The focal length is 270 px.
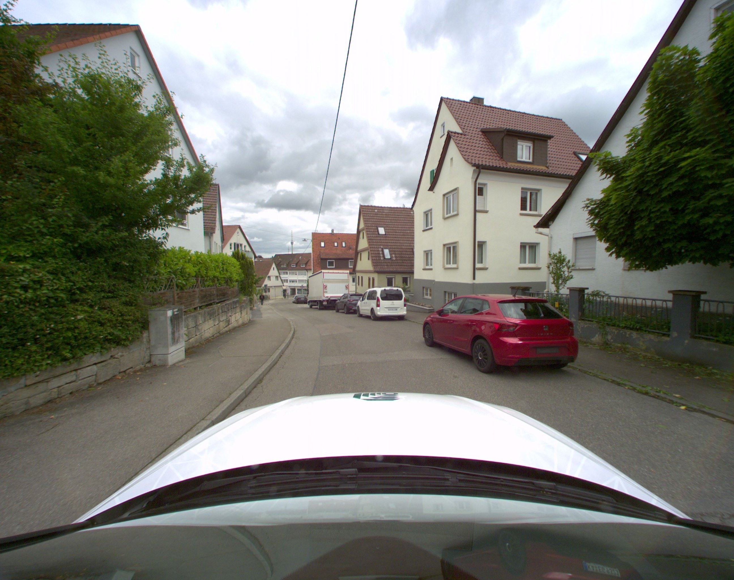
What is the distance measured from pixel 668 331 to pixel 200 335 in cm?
1088

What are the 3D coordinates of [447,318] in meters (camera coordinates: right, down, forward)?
(1.78, 0.69, 6.45)

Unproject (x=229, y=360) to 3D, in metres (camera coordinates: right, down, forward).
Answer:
(-3.06, 1.52, 5.87)

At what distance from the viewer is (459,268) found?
48.3 feet

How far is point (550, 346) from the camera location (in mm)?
4675

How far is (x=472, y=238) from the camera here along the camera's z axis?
13732 mm

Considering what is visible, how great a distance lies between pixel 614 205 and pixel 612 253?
1.30 metres

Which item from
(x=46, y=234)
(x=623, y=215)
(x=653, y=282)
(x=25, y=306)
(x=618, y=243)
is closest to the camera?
(x=25, y=306)

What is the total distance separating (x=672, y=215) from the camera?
4.40 metres

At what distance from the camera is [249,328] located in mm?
11452

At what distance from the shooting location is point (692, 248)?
432 cm

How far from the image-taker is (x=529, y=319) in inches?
187

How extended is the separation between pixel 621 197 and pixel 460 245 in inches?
384

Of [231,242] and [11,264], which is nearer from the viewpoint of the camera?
[11,264]

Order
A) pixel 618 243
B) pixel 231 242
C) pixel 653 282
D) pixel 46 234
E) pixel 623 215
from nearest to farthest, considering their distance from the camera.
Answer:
pixel 46 234 < pixel 623 215 < pixel 618 243 < pixel 653 282 < pixel 231 242

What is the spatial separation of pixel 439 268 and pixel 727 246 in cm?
1269

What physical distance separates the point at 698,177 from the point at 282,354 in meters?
8.24

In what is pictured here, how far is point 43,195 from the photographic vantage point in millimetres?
3593

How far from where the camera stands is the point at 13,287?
9.92 ft

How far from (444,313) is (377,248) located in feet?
65.8

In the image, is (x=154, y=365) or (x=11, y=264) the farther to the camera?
(x=154, y=365)

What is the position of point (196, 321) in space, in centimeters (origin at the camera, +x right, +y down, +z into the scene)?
(-470, 87, 735)

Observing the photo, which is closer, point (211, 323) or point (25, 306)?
point (25, 306)
